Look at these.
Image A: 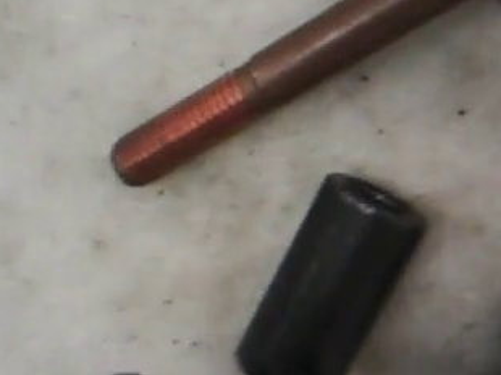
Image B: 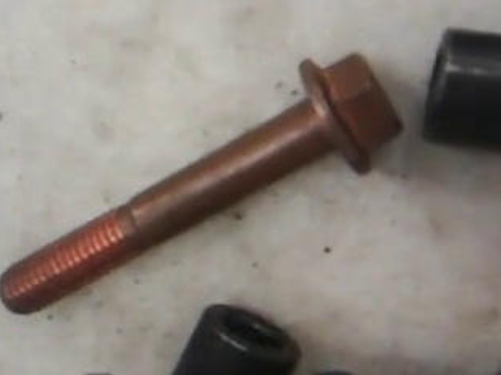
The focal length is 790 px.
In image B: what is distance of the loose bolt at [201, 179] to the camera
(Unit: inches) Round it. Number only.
5
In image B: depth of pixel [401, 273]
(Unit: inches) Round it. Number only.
5
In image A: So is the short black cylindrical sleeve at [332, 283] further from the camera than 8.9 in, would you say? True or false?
False
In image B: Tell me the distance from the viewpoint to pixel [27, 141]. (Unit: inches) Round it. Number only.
6
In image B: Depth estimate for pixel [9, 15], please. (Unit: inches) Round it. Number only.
5
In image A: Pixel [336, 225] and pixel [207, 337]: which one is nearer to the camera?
pixel [336, 225]
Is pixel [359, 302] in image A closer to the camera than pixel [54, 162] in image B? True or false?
True
